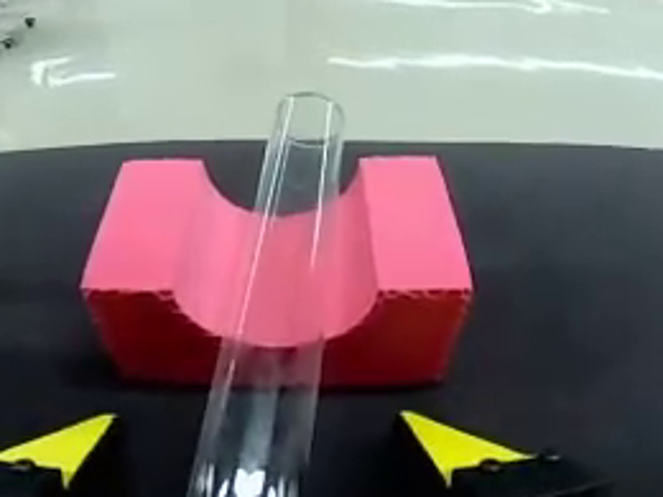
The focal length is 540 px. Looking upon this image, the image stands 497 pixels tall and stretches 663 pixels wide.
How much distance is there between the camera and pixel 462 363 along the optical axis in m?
0.135

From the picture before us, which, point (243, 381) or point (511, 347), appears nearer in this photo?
point (243, 381)

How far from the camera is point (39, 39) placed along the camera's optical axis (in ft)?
7.944

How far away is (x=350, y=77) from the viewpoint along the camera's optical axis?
2032 millimetres

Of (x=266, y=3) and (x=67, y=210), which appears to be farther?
(x=266, y=3)

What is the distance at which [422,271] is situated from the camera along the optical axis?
10.8cm

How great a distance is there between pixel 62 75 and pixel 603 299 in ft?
7.952

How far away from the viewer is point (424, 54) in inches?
86.82

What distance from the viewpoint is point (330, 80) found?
200.5cm

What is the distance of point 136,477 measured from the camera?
0.108m

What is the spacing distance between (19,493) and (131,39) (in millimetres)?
2671

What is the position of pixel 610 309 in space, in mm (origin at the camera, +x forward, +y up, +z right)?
(149, -19, 86)

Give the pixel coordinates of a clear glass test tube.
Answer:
(286, 235)

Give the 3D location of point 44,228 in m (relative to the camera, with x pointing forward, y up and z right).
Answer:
(0.168, 0.007, -0.099)

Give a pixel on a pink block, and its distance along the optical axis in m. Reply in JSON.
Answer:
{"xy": [383, 286], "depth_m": 0.106}

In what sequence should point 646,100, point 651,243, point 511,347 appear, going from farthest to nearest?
point 646,100 → point 651,243 → point 511,347

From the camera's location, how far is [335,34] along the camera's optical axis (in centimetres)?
236.1

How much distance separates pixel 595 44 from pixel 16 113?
2.763 metres

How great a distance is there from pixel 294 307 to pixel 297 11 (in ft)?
9.048
